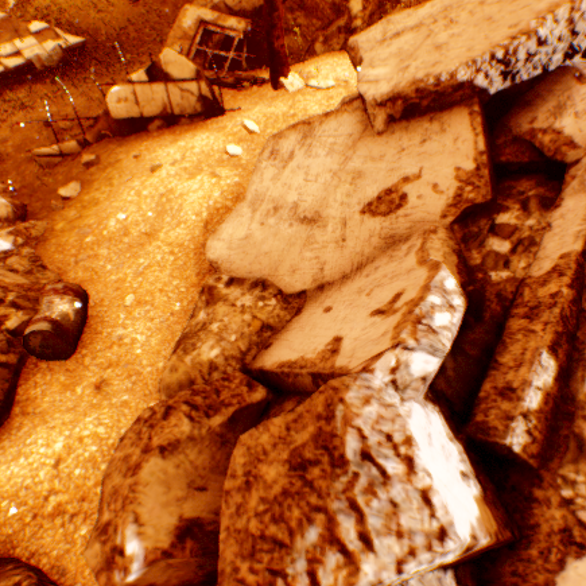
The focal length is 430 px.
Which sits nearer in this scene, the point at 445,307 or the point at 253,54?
the point at 445,307

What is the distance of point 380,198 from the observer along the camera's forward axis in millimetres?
4637

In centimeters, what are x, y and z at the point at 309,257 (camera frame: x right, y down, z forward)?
(20, -38, 481)

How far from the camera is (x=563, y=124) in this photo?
13.4ft

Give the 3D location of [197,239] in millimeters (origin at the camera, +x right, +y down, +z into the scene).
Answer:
(-1272, -720, 6052)

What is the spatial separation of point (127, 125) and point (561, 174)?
721cm

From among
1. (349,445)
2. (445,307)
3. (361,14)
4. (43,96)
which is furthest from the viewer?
(43,96)

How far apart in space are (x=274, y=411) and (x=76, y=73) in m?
12.4

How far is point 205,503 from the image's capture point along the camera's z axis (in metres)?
2.99

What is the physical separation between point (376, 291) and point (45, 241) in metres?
5.65

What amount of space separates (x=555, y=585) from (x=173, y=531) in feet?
7.88

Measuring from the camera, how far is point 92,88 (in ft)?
36.8

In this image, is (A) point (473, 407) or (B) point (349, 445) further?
(A) point (473, 407)

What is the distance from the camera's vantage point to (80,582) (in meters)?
3.80

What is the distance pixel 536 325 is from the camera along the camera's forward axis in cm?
313

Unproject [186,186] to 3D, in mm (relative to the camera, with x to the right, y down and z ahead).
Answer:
(-1523, -1543, 6551)

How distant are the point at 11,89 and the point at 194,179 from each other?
26.4 ft

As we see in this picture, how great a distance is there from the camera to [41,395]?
5055 millimetres

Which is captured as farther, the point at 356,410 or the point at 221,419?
the point at 221,419

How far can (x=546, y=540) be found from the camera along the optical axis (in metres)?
2.61

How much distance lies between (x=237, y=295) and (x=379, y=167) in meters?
2.13

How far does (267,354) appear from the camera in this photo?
13.5 feet

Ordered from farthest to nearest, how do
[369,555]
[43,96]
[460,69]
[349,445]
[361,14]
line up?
[43,96], [361,14], [460,69], [349,445], [369,555]
